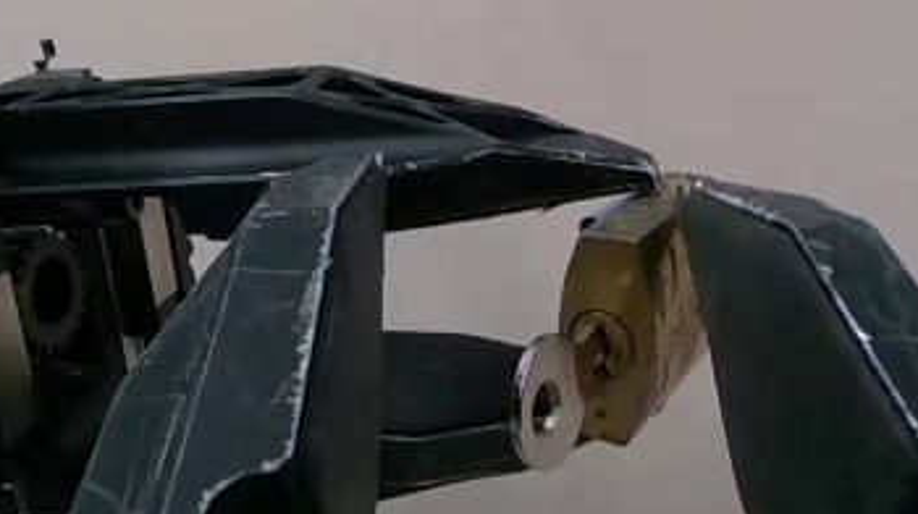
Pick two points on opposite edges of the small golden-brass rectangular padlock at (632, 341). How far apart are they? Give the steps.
True size ≈ 2.7 cm
Endpoints: (614, 205), (644, 423)
Apparent size = √((644 - 614)² + (423 - 205)²) = 220 px
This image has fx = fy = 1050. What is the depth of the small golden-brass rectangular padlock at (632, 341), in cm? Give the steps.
Depth = focal length · true size / apparent size = 1050 · 2.7 / 220 = 12.9 cm
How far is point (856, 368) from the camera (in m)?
0.069
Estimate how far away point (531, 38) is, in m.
0.330
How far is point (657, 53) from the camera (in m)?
0.308
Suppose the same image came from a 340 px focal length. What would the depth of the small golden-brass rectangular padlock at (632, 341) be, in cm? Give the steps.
Depth = focal length · true size / apparent size = 340 · 2.7 / 220 = 4.2 cm
